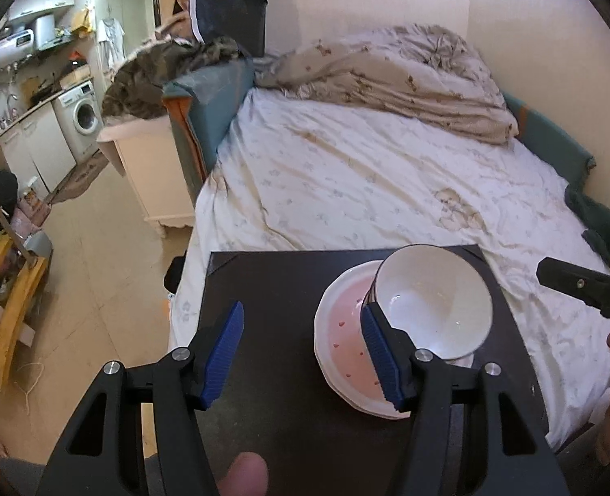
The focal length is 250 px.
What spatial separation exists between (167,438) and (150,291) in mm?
973

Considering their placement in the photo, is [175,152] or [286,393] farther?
[175,152]

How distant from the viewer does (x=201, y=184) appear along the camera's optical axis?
51.9cm

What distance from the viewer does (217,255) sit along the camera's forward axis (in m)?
0.368

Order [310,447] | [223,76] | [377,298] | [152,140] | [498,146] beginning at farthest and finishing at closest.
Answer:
[498,146] → [152,140] → [223,76] → [310,447] → [377,298]

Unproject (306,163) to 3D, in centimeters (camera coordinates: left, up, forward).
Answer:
(-0.4, 19.0, 54.6)

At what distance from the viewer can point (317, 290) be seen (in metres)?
0.337

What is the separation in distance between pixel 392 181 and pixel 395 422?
0.463 metres

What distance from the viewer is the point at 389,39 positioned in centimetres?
98.4

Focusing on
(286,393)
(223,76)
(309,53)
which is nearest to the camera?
(286,393)

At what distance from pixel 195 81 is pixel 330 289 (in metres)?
0.458

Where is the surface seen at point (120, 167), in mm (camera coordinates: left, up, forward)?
(682, 294, 704)

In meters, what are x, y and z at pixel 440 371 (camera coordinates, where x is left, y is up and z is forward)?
(-0.043, -0.040, 0.064)

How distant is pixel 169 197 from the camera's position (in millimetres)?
825

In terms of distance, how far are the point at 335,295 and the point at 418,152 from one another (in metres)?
0.522

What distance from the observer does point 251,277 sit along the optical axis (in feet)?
1.136

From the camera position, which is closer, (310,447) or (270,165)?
(310,447)

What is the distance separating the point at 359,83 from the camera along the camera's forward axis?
0.878 meters

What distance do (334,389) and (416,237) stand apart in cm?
30.4

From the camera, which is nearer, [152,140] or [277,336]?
[277,336]

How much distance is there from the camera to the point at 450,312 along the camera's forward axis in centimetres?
19.3

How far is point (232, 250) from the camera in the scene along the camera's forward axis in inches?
14.83

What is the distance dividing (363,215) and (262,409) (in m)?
0.354
